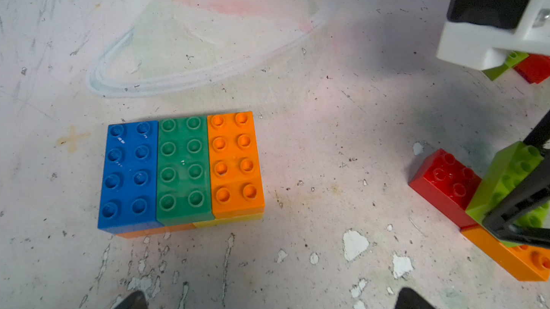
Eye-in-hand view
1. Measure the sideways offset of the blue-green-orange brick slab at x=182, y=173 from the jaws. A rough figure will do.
56 mm to the left.
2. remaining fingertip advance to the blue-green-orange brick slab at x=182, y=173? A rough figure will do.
73 mm.
